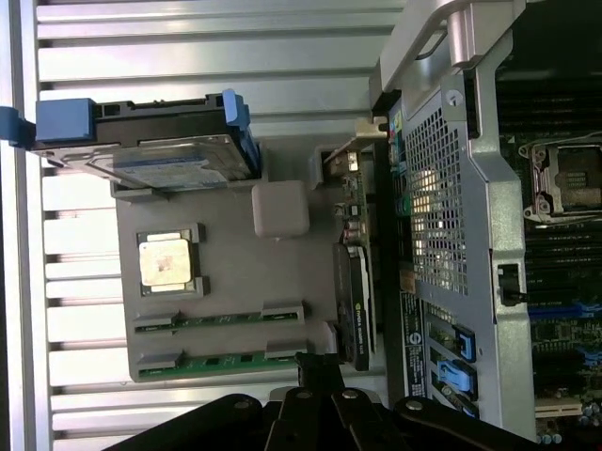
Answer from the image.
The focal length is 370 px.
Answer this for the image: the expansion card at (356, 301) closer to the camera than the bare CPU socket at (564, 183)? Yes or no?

Yes

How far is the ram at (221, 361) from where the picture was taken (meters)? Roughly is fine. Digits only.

0.32

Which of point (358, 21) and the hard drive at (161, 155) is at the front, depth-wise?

hard drive at (161, 155)

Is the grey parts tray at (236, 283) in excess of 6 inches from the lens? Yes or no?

Yes

